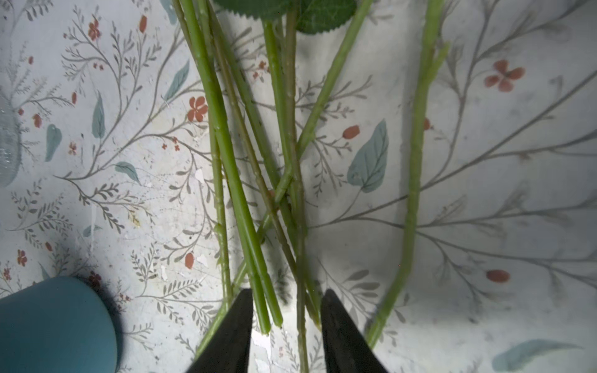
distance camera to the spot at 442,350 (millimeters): 100
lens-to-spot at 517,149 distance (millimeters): 86
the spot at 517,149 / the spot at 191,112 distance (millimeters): 165
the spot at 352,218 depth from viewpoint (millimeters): 108
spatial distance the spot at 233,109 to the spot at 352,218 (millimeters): 84
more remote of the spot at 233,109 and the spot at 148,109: spot at 148,109
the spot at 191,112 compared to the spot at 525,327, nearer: spot at 525,327
